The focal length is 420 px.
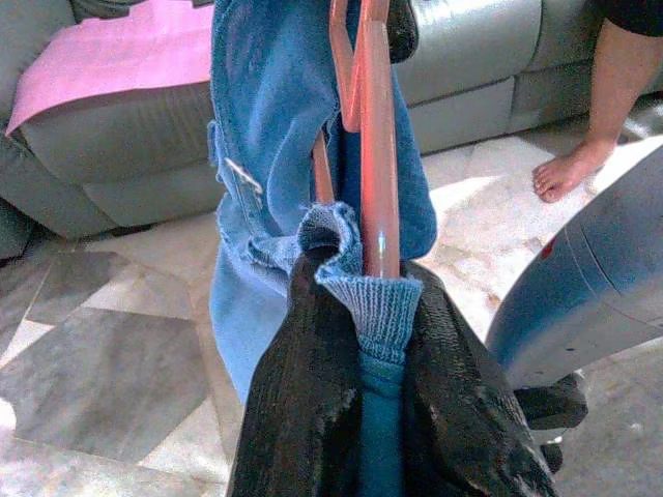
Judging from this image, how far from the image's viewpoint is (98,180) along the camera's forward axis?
93.7 centimetres

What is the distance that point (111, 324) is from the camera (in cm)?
97.6

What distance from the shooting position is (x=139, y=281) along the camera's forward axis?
3.433ft

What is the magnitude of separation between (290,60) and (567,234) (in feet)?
0.82

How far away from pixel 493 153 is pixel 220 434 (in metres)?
0.99

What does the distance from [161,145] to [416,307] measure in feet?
3.09

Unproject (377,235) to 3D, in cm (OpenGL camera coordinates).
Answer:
(0.8, 0.2, -7.0)

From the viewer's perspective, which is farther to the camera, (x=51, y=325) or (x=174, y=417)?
(x=51, y=325)

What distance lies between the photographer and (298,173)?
0.14m

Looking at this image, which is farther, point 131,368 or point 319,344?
point 131,368

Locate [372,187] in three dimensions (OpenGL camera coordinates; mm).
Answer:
(7, 10, -71)

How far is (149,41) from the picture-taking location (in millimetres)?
917

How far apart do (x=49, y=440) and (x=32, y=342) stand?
0.27 m

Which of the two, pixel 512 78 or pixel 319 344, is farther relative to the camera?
pixel 512 78

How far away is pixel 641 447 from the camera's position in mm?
672

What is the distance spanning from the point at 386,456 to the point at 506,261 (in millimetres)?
959

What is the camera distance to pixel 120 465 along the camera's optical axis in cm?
77.4

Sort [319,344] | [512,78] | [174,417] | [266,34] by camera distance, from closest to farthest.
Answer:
[319,344], [266,34], [174,417], [512,78]

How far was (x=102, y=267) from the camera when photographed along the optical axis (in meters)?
1.09

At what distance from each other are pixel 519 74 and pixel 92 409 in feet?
3.96

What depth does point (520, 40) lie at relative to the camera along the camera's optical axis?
0.88 meters

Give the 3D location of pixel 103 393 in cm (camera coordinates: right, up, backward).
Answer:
(-48.2, -30.7, -86.8)

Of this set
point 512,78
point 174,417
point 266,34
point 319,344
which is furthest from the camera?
point 512,78
